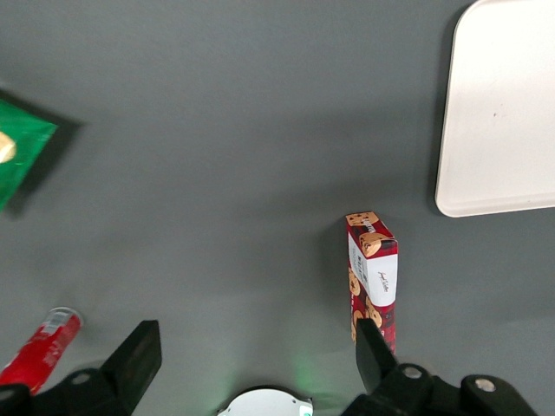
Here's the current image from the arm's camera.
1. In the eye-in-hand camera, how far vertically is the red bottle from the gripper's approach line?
6.7 in down
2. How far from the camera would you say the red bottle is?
about 17.2 in
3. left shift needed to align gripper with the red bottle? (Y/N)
Y
